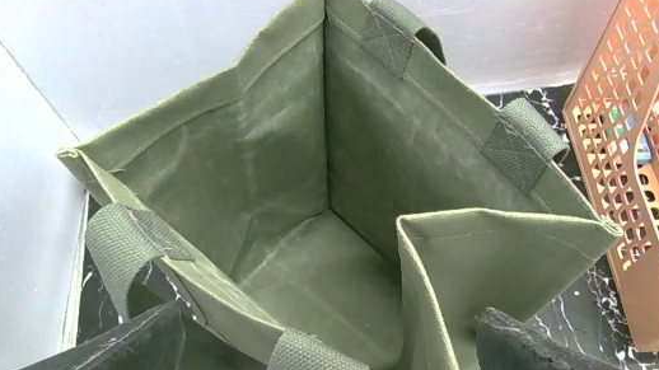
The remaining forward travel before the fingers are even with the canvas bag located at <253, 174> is 0.23 meters.
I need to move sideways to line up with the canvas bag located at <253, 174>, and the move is 0.06 meters left.
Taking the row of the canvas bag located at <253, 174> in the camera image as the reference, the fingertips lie below it.
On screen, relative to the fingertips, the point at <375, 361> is lower.
